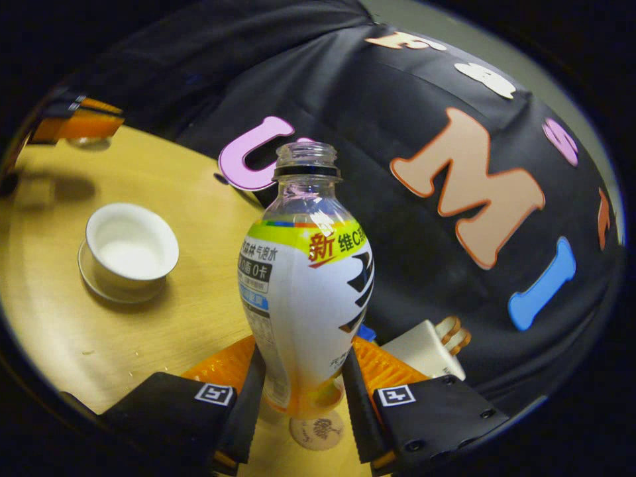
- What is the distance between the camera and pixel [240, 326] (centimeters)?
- 23.7 centimetres
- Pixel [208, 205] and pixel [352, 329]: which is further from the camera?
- pixel [208, 205]
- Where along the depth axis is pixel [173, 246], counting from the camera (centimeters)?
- 18.5 centimetres
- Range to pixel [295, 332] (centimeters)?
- 7.8 centimetres
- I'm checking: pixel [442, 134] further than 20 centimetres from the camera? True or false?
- true
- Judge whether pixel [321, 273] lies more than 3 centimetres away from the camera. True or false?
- true
